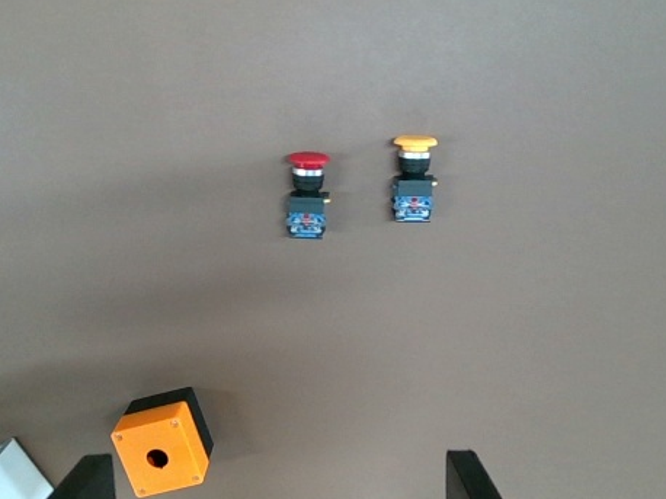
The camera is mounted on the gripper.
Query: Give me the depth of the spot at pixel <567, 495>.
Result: 63.9 centimetres
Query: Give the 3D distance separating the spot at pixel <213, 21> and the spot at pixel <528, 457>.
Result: 55.7 centimetres
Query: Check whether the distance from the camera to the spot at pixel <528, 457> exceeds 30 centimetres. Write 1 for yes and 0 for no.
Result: 1
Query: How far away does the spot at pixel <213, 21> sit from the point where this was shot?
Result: 50.3 centimetres
